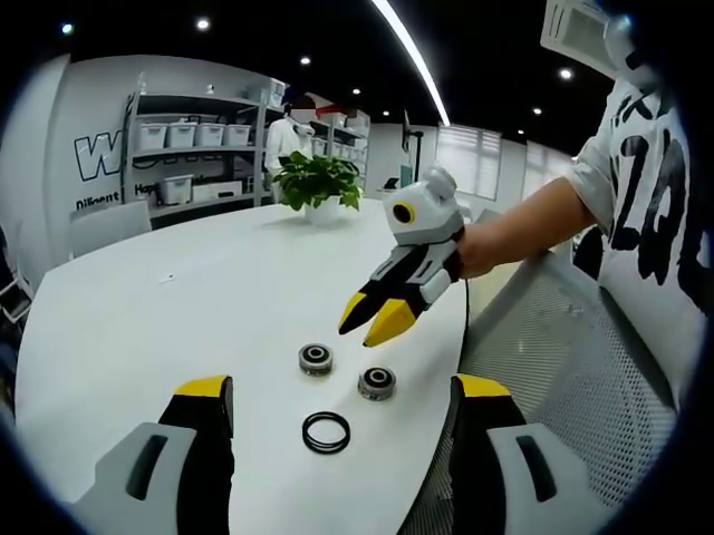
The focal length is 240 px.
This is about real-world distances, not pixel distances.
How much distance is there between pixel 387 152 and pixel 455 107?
195.4cm

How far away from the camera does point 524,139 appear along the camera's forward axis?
11.713 feet

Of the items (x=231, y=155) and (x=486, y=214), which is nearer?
(x=486, y=214)

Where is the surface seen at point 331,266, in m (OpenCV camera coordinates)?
(-0.044, -0.010, 0.567)

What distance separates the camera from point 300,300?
1.358 ft

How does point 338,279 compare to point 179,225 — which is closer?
point 338,279

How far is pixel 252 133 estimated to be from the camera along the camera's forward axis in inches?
86.70

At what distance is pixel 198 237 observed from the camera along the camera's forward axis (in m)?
0.71

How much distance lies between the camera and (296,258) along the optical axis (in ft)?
1.98

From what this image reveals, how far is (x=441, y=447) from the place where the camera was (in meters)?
0.18

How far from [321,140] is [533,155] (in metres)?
4.56

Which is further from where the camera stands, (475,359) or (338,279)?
(338,279)

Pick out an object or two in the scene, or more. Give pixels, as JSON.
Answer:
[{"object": "ring", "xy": [326, 431]}]

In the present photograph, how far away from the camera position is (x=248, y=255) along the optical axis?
592 millimetres

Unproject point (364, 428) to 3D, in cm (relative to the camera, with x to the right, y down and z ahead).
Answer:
(1.4, 15.7, 19.7)

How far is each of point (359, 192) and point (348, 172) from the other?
0.11 m

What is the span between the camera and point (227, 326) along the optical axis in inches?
12.62

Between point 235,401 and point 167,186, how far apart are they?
232.3 centimetres
